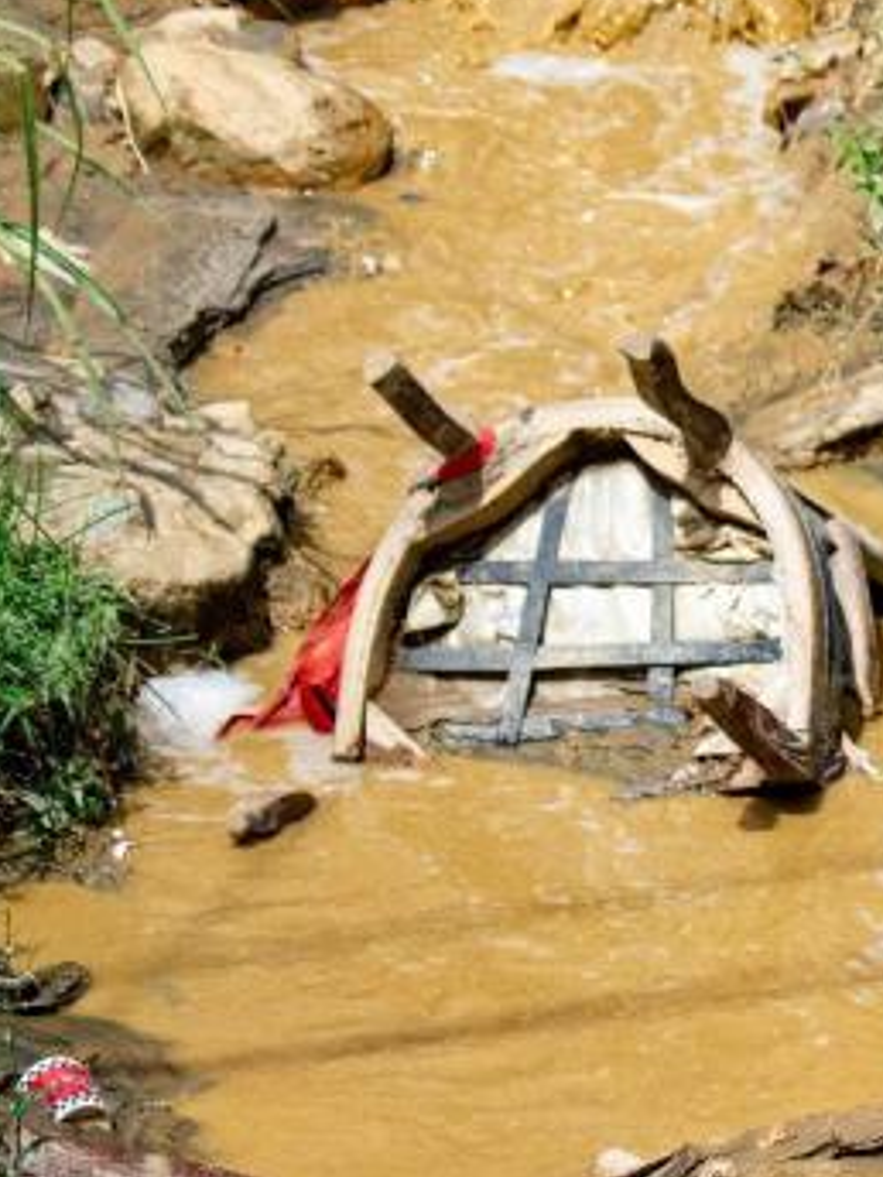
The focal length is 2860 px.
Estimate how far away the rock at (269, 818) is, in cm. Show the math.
Edges: (230, 840), (315, 795)
Real size: about 19.8 cm
Size in pixels = sqrt((315 - 230)^2 + (840 - 795)^2) = 96 px
Distance = focal length * real size / size in pixels = 2860 * 19.8 / 96 = 589.9 cm
